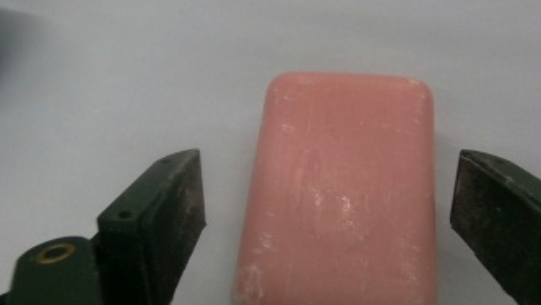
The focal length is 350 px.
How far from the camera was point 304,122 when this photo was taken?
10.3 cm

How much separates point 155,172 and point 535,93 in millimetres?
131

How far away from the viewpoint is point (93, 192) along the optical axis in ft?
0.452

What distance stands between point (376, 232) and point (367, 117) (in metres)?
0.033

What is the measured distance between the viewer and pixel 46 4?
18.3cm

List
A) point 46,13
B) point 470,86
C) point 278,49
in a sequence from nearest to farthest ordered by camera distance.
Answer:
point 470,86 → point 278,49 → point 46,13

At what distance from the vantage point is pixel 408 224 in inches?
3.48

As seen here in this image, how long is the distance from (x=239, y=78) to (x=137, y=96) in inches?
1.71

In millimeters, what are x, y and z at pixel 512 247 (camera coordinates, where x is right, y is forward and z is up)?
(49, 68, -19)

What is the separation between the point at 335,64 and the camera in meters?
0.140

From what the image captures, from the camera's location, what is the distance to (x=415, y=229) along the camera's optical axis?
3.46 inches

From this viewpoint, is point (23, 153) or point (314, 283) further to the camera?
point (23, 153)

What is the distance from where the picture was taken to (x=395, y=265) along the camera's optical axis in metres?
0.086

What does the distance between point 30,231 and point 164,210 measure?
0.298ft

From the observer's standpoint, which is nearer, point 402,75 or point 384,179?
point 384,179

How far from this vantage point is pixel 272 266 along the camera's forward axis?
9.1 cm

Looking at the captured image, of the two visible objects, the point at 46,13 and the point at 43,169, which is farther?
the point at 46,13

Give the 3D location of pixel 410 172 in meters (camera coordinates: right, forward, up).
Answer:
(0.038, 0.093, -0.006)

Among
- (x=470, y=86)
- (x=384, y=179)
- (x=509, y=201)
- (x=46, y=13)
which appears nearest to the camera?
(x=509, y=201)

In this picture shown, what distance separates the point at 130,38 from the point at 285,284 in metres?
0.132

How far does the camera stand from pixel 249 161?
0.430 ft

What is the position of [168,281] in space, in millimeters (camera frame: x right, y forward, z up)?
(-21, 77, -27)

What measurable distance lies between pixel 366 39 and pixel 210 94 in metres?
0.067
